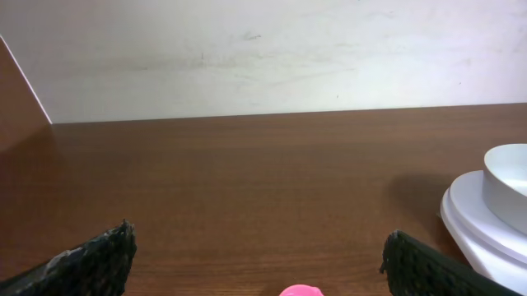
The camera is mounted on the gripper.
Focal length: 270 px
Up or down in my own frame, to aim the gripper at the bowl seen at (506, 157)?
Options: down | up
down

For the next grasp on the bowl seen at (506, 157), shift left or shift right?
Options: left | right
right

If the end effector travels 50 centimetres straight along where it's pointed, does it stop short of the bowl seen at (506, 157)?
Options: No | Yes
No

